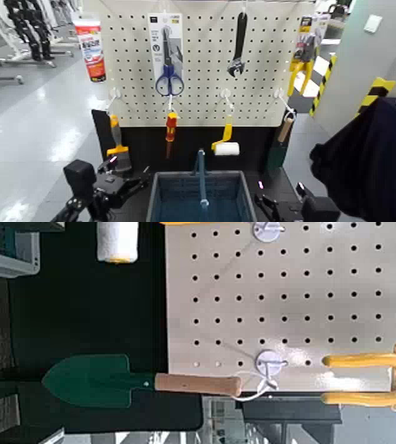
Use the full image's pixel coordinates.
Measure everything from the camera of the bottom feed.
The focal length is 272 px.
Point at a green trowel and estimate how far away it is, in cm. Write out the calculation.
Position in the image: (136, 382)
Edges: (42, 381), (240, 381)
Apparent span = 240 − 42 = 198 px
True span ≈ 21.1 cm
Distance = focal length × true span / apparent span = 272 × 21.1 / 198 = 29.0 cm
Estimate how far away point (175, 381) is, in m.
0.280
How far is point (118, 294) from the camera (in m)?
0.399
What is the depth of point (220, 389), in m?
0.272
